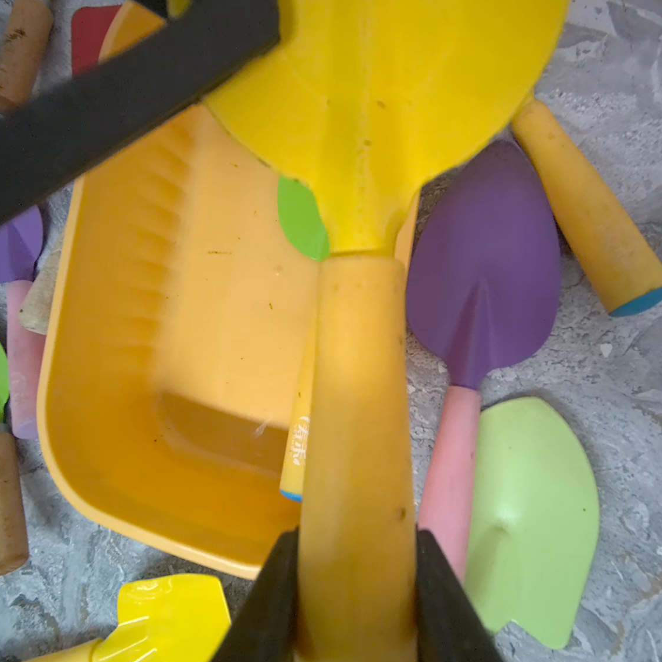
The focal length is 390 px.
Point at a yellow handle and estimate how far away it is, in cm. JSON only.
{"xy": [355, 636], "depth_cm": 6.7}
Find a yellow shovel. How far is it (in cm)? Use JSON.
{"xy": [402, 70], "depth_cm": 8.5}
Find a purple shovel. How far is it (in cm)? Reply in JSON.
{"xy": [484, 267], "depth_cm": 20.0}
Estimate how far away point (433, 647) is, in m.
0.064
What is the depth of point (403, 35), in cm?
8.4
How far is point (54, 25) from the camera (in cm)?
29.3
